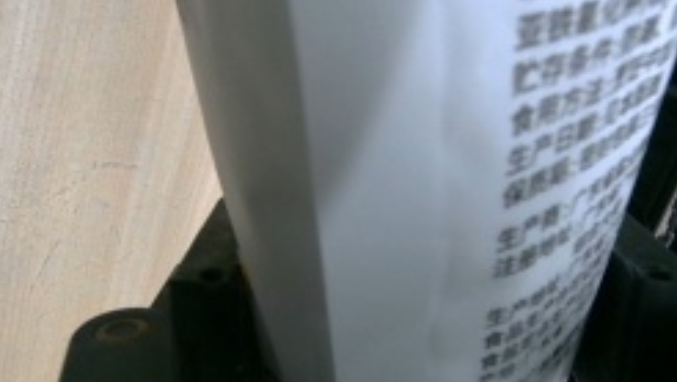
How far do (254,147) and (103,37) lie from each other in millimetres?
160

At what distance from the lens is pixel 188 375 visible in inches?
3.10

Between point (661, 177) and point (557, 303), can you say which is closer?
point (557, 303)

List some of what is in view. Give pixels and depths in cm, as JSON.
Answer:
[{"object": "pouch", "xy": [436, 136], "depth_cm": 4.9}]

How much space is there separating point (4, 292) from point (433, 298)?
7.49 inches

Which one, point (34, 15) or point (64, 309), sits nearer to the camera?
point (34, 15)

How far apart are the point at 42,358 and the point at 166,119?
0.102 metres

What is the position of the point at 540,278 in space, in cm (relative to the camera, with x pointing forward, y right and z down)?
(6.4, 2.2, 0.9)

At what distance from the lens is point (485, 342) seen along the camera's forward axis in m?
0.066

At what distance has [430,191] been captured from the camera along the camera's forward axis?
52mm

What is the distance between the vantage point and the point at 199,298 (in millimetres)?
79

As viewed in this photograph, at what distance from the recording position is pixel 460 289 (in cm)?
6.0

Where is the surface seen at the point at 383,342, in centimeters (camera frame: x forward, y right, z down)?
(6.2, 0.5, 1.6)

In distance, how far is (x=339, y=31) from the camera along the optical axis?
4.4 cm

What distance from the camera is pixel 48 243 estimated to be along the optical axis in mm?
209

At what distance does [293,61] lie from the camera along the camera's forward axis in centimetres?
4.6

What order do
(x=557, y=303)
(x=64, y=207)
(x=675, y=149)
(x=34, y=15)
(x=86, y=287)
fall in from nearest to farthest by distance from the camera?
(x=557, y=303), (x=34, y=15), (x=64, y=207), (x=86, y=287), (x=675, y=149)

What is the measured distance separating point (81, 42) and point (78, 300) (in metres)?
0.100
